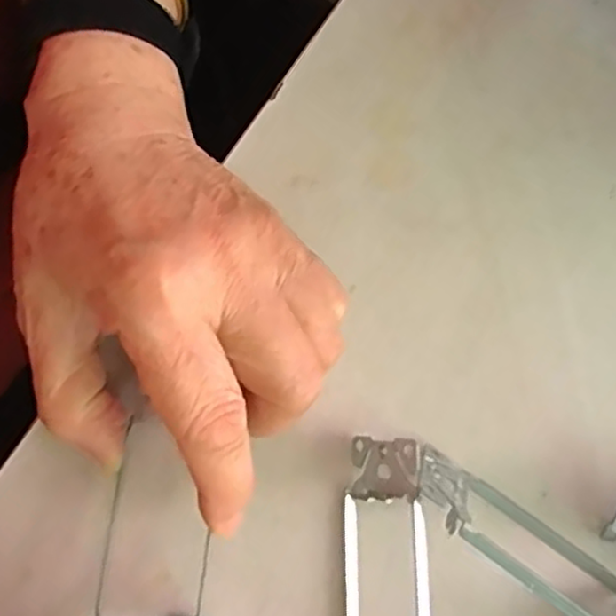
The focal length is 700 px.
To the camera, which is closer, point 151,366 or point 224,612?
point 151,366

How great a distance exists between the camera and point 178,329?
0.213m

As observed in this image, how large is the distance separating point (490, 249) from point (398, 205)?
0.040 m

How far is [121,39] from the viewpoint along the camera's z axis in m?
0.247

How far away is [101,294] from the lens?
21.5 cm

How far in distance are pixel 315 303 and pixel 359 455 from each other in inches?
2.49

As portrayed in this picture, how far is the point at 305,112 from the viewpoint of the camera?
0.932 ft

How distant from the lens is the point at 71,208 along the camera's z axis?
0.223m

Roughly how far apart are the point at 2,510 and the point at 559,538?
0.673ft

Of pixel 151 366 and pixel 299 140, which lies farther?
pixel 299 140

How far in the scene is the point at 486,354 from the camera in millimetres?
272

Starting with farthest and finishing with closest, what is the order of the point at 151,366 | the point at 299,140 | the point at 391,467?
the point at 299,140 > the point at 391,467 > the point at 151,366

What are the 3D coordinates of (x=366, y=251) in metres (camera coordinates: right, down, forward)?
(0.023, -0.023, 0.276)

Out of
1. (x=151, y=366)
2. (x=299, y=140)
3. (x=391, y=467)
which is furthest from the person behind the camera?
(x=299, y=140)

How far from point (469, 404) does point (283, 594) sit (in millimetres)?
97

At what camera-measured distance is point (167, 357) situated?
0.212 metres

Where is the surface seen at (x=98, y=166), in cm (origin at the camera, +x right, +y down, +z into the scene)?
(-6.8, -4.6, 22.5)

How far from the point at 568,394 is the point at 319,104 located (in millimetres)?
149

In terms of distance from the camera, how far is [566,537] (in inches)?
10.45

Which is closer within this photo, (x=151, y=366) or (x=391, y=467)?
(x=151, y=366)

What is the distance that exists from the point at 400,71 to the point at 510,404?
0.139 m

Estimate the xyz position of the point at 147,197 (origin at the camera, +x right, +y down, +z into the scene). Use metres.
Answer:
(-0.051, -0.036, 0.222)

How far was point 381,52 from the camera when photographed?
286 mm
